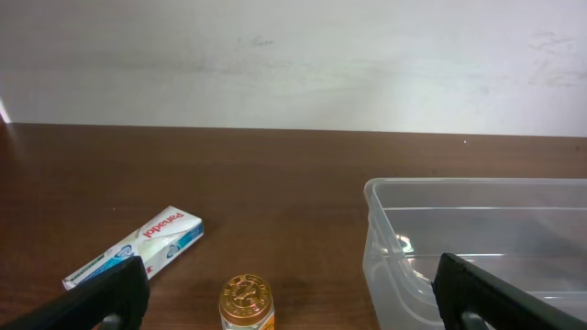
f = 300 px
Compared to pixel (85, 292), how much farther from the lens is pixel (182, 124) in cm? 56.8
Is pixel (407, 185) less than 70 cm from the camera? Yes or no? yes
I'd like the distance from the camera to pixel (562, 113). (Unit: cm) 64.7
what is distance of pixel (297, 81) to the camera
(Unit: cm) 60.1
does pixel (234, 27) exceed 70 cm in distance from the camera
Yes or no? no
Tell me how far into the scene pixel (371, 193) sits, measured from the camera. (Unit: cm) 27.0
